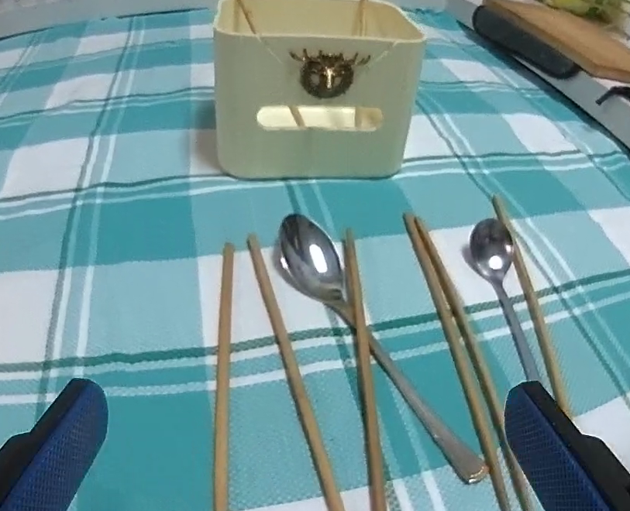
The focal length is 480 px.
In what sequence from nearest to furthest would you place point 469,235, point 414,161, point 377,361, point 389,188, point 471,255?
point 377,361 < point 471,255 < point 469,235 < point 389,188 < point 414,161

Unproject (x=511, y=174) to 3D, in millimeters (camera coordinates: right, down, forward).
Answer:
(185, -76, 421)

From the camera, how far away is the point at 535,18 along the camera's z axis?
630 mm

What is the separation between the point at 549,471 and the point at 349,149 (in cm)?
31.4

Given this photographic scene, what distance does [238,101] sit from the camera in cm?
33.3

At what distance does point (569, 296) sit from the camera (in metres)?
0.313

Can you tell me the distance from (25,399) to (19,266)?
0.360 feet

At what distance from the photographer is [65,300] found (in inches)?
10.74

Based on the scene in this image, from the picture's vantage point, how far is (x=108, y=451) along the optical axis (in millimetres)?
207

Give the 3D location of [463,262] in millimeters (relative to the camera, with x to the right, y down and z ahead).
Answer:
(106, 5, 330)

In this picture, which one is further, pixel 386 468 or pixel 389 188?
pixel 389 188

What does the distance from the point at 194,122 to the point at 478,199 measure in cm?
27.3

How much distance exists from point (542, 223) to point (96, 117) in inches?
17.20

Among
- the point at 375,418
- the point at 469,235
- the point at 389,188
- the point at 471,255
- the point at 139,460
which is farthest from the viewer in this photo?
the point at 389,188

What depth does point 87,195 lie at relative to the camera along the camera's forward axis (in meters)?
0.348

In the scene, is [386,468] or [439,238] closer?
[386,468]

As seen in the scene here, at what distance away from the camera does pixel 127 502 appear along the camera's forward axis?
0.621 feet

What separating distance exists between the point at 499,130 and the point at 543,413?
0.449 metres

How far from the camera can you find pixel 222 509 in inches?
7.58

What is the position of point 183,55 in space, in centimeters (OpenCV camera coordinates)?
(-17.0, -26.0, 56.8)

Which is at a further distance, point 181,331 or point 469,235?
point 469,235

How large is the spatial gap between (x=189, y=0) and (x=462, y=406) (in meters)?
0.744

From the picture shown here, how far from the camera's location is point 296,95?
1.088ft
